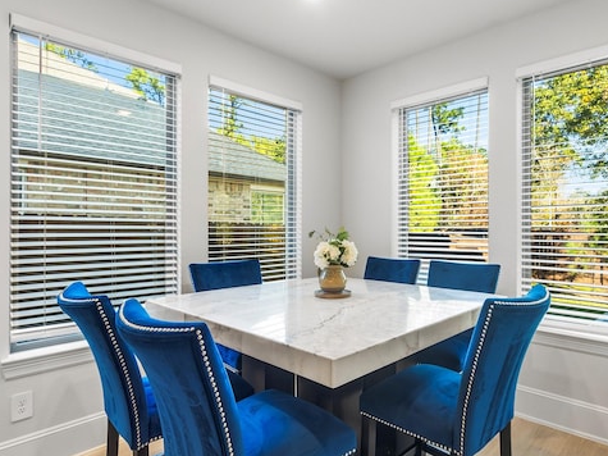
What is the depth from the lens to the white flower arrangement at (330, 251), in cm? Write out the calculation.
Edge pixels: (313, 252), (358, 252)
Real size across the line of sight ≈ 23.5 cm
Size in pixels = 358 - 313 = 45 px
Focal length ≈ 400 px
Distance = focal length * real size / size in pixels = 400 * 23.5 / 45 = 208.9 cm
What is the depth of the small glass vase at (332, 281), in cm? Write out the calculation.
Edge pixels: (332, 264), (332, 293)
Real size across the line of sight ≈ 15.4 cm
Size in pixels = 293 - 264 = 29 px
Distance = focal length * real size / size in pixels = 400 * 15.4 / 29 = 212.4 cm
